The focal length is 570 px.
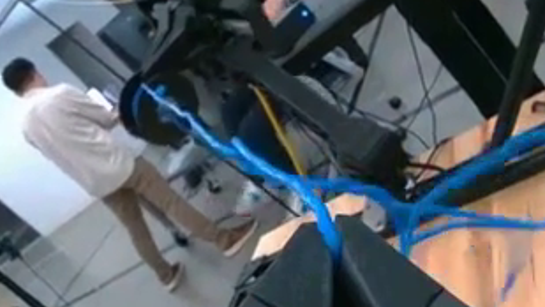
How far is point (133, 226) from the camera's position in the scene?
128.69 inches

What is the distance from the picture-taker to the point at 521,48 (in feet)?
2.112

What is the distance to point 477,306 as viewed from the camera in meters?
0.641

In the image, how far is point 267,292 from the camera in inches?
2.87

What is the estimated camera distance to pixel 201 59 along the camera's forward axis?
21.73 inches

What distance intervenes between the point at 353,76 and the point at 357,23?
8.447 ft

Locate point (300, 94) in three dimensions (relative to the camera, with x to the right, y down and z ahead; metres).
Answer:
(0.040, -0.083, 0.803)

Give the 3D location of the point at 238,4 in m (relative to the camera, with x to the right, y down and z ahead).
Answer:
(-0.029, -0.129, 0.495)

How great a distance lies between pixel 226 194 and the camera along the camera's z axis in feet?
13.084

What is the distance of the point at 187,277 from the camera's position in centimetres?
349.3

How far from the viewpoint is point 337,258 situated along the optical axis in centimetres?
8.6

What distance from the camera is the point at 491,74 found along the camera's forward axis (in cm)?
114.6

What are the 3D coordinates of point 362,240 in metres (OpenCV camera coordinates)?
(0.014, 0.014, 0.090)

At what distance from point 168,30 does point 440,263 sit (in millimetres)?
451

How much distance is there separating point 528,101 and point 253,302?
89.1 cm
